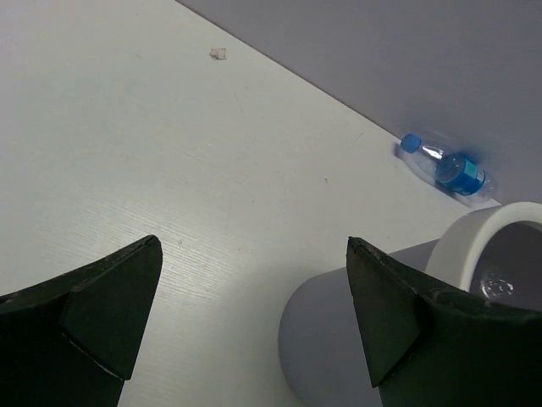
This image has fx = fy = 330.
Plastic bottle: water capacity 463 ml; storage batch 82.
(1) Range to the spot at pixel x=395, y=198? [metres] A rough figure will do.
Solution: 0.61 m
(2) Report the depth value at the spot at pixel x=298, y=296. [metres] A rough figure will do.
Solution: 0.45 m
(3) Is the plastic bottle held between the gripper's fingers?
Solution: No, the plastic bottle is lying away from the gripper's fingers.
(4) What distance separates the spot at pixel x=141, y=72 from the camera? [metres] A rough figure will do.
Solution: 0.46 m
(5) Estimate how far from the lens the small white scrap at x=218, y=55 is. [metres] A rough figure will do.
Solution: 0.52 m
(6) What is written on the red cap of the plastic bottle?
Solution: The cap of the plastic bottle is blue rather than red, and no writing is legible on it.
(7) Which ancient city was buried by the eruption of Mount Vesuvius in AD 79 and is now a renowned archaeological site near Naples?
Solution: Pompeii
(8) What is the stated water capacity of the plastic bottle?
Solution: The stated water capacity of the plastic bottle is 463 ml.
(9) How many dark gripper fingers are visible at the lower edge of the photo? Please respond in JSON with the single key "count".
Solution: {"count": 2}
